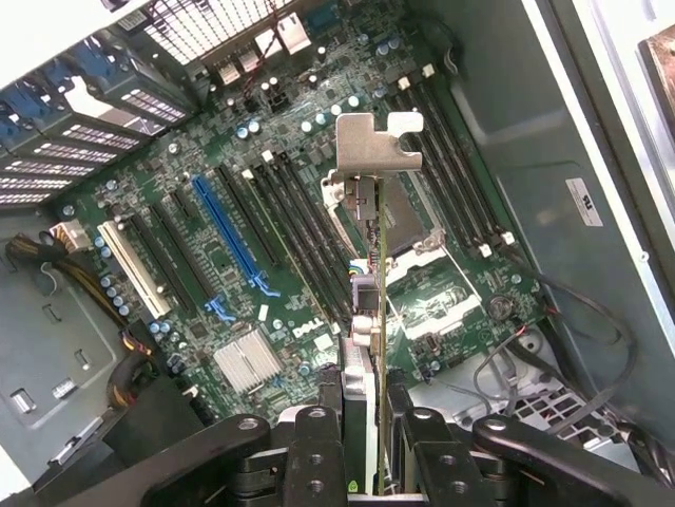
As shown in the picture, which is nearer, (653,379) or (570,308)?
(653,379)

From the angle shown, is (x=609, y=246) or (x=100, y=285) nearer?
(x=609, y=246)

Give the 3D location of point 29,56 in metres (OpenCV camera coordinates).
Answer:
(-0.133, -0.087, 0.177)

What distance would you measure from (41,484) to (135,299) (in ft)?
0.501

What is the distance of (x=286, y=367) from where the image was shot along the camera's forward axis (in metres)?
0.356

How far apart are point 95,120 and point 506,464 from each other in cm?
26.7

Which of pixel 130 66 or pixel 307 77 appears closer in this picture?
pixel 130 66

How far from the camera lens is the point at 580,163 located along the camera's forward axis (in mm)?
217

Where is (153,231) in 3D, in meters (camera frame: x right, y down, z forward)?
(-0.148, -0.022, 0.335)

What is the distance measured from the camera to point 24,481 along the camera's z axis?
213 mm

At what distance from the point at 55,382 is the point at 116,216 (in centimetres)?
13.4

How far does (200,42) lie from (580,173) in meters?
0.242

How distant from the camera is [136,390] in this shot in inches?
11.70

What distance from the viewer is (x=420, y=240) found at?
13.34 inches

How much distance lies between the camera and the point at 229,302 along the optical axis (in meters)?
0.346

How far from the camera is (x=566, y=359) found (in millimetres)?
378

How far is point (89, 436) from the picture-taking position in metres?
0.256

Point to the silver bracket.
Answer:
(370, 149)
